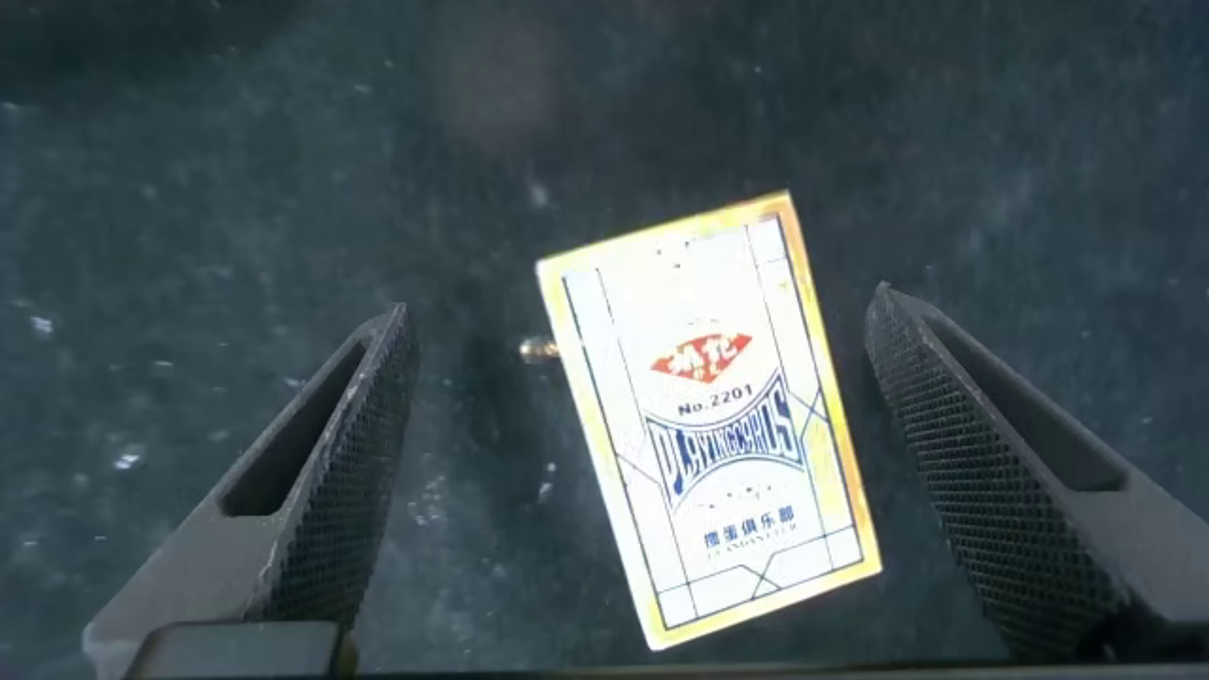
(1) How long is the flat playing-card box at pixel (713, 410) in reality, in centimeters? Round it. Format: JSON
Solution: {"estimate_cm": 10}
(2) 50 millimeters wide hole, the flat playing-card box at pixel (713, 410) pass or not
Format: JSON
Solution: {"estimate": false}
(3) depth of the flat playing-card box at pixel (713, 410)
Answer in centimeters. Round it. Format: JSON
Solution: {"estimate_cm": 14}
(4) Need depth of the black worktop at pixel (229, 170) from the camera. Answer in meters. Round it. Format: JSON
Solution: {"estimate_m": 0.14}
